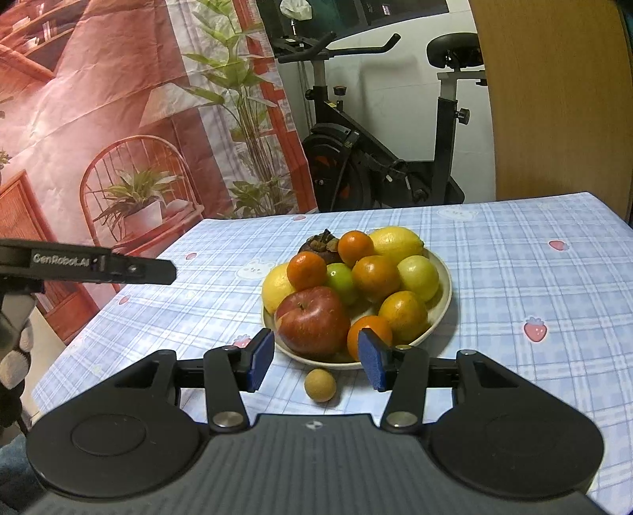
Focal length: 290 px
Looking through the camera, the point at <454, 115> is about 77.5 cm away.
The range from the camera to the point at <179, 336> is 34.1 cm.
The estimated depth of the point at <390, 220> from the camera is 45.3 cm.
